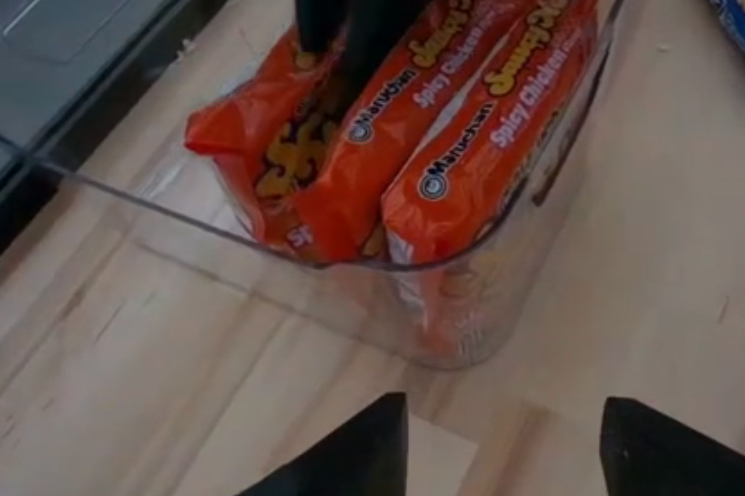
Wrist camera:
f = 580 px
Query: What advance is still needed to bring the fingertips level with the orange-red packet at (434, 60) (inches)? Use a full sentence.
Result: Along where the gripper points, the separation between its tips and the orange-red packet at (434, 60) is 4.3 in.
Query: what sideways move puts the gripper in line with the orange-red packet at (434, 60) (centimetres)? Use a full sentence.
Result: To line the gripper up with the orange-red packet at (434, 60), it needs to move 1.9 cm to the left.
